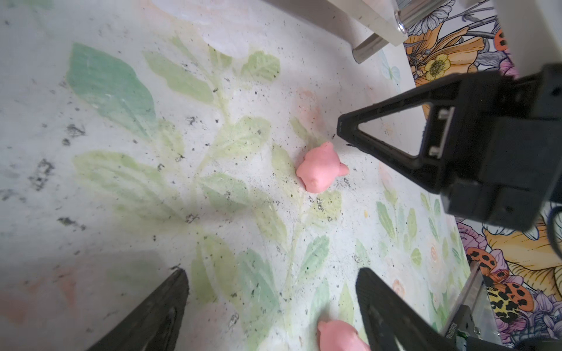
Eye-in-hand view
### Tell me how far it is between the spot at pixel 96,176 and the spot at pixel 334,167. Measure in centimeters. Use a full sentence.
In the real scene, the spot at pixel 96,176 and the spot at pixel 334,167 are separated by 16 centimeters, point to point.

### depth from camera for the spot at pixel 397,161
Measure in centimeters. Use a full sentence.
Looking through the camera, the spot at pixel 397,161 is about 14 centimeters away.

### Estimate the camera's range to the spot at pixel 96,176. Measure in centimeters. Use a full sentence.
The depth of the spot at pixel 96,176 is 9 centimeters.

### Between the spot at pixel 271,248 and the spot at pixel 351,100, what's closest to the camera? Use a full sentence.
Looking at the spot at pixel 271,248 and the spot at pixel 351,100, what sits nearer the lens is the spot at pixel 271,248.

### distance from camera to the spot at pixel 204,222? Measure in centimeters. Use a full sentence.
Looking through the camera, the spot at pixel 204,222 is about 12 centimeters away.

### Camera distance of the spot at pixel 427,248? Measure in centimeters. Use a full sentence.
In camera coordinates, the spot at pixel 427,248 has a depth of 32 centimeters.

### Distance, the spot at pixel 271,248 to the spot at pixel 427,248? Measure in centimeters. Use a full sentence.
The segment joining the spot at pixel 271,248 and the spot at pixel 427,248 has a length of 31 centimeters.

